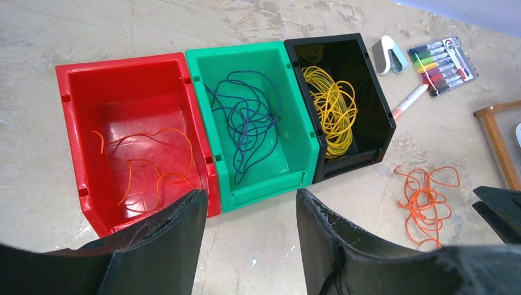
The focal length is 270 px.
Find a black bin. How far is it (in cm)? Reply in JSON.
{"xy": [337, 53], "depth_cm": 38.7}
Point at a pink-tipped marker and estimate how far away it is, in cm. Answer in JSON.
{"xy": [413, 98], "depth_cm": 46.3}
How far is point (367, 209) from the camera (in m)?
0.40
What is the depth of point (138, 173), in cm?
31.6
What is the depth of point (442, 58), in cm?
50.6
